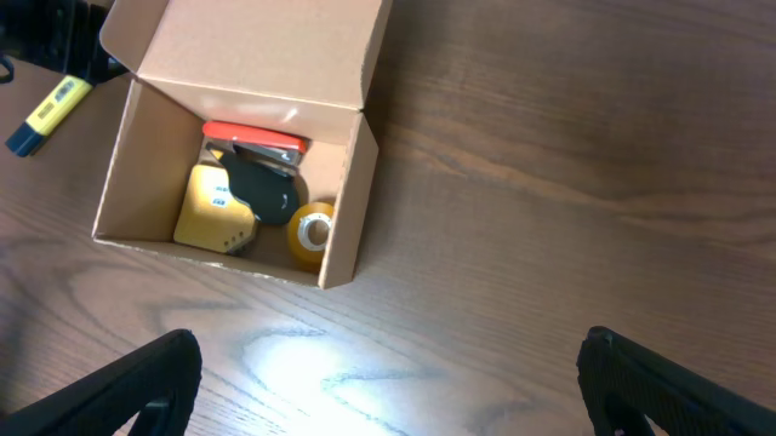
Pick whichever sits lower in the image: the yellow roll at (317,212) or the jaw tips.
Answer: The jaw tips are lower in the image.
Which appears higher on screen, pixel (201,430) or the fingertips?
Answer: In the picture, the fingertips appear higher than pixel (201,430).
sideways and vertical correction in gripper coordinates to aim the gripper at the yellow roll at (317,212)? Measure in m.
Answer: Move the gripper 0.064 meters to the left and 0.078 meters down.
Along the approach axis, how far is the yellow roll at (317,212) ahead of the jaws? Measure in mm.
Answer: About 263 millimeters.
